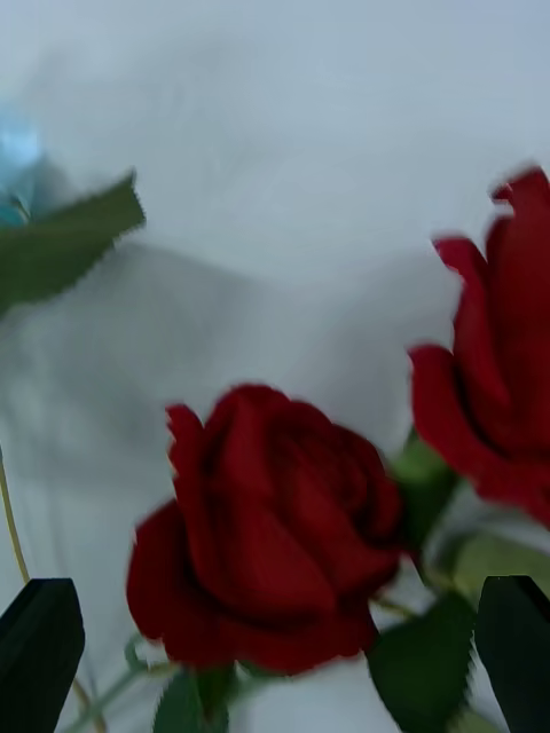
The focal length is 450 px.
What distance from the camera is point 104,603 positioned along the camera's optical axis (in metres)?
0.229

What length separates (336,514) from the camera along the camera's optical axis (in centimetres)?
12.7

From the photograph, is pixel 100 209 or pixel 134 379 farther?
pixel 134 379

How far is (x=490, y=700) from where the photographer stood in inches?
6.18

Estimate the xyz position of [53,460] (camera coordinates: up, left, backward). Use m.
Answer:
(-0.049, 0.114, -0.236)

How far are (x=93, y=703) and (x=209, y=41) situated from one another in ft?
1.067

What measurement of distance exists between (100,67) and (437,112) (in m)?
0.154

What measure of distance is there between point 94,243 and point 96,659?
8.34 inches

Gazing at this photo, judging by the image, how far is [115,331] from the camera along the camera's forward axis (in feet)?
0.696

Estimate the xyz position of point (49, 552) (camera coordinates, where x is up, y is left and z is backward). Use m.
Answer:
(-0.100, 0.119, -0.243)

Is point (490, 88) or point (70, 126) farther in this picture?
point (70, 126)

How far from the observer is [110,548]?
224mm

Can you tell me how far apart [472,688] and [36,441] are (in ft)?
0.743

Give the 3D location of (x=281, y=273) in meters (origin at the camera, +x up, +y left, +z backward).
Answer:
(0.037, -0.005, -0.177)

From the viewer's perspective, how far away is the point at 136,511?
0.215 meters

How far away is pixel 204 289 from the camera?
19.1cm

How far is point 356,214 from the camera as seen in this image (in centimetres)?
16.3

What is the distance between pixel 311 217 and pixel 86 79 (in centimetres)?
13.3

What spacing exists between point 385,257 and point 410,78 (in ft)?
0.198

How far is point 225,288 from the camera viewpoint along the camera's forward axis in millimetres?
187
